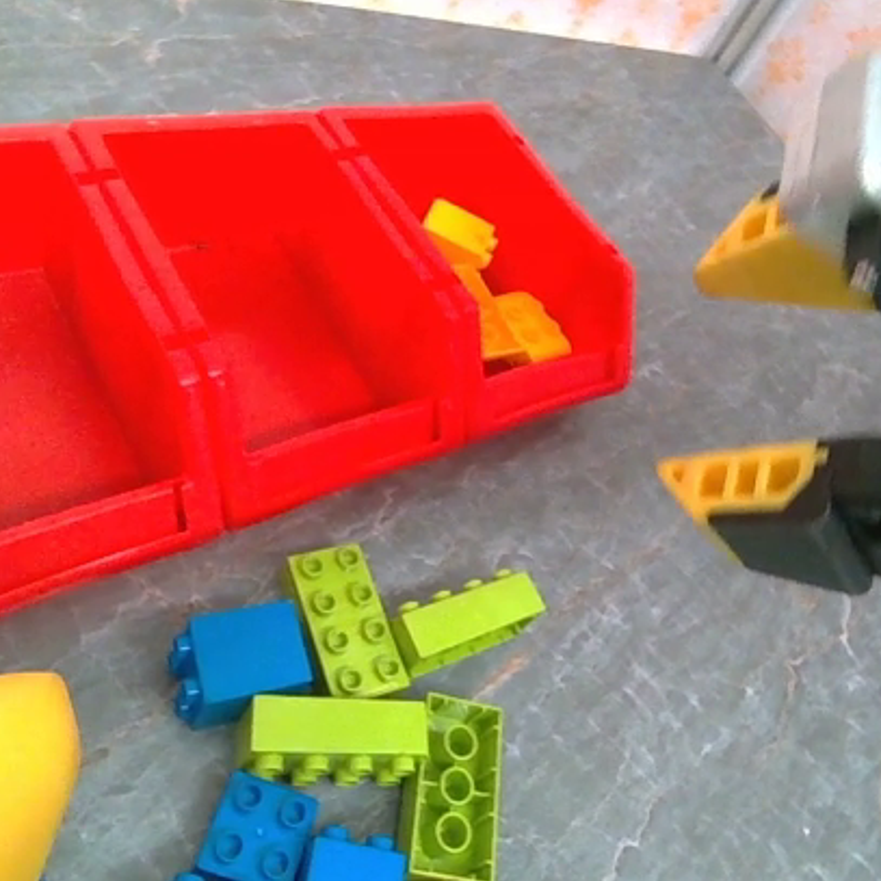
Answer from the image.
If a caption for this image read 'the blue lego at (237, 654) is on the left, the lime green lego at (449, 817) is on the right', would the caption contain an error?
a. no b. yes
a. no
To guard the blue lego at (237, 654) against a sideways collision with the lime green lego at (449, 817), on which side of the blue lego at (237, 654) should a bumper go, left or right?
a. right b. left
a. right
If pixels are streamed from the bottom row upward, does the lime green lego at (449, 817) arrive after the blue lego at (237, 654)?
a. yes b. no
b. no
